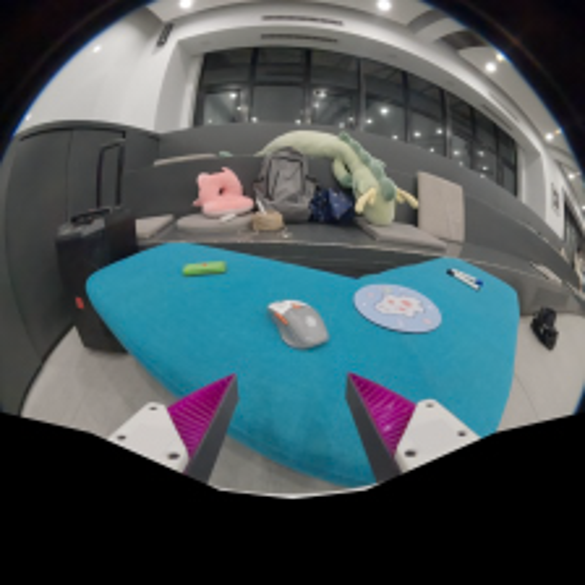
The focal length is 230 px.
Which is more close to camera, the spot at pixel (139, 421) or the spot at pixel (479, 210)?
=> the spot at pixel (139, 421)
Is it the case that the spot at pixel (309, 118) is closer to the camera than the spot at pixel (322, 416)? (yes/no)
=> no
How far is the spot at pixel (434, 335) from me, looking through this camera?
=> about 0.360 meters
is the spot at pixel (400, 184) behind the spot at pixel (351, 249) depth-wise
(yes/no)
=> yes
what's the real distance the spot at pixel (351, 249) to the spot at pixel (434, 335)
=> about 0.587 meters
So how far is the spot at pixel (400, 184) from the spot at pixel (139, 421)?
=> about 1.673 meters
